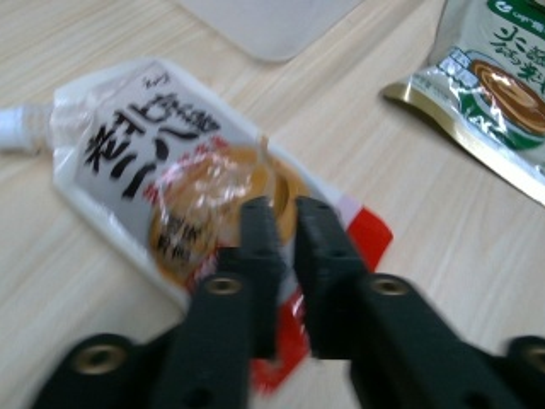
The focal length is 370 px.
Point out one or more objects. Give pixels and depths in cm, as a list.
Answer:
- spouted sauce pouch (171, 183): 15.1 cm

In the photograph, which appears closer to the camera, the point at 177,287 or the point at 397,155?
the point at 177,287

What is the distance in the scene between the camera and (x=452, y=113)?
0.692 ft

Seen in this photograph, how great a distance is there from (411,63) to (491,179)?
0.087 m

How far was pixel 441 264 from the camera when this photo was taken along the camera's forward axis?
18.1 cm

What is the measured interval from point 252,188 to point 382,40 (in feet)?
0.506

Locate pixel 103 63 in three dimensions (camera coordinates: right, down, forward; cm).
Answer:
(-9.2, -7.6, 19.4)

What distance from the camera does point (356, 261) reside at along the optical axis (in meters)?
0.078

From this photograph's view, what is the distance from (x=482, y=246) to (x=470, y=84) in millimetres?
92

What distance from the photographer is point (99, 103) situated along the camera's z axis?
0.543ft

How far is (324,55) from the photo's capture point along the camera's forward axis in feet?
0.747

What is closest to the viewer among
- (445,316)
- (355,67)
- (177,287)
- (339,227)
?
(339,227)

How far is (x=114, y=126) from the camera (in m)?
0.158

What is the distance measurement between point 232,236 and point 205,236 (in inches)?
0.43

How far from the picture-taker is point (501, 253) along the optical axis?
191 millimetres

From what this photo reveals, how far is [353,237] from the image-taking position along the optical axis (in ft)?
0.532

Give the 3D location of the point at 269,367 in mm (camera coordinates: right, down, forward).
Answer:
(-1, 60, 137)

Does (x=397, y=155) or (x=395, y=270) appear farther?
(x=397, y=155)
